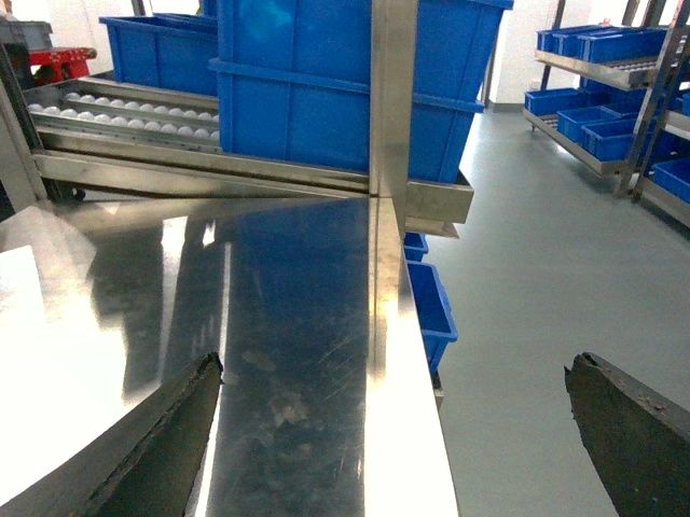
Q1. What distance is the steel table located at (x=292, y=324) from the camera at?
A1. 17.6 inches

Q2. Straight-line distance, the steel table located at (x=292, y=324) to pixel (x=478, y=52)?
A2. 21.7 inches

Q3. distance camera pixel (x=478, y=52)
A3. 27.5 inches

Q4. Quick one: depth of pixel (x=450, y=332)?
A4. 43.5 inches

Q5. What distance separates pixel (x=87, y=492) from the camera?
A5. 2.5 inches

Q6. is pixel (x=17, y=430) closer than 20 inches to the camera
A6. yep

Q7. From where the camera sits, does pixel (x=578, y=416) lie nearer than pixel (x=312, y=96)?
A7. yep

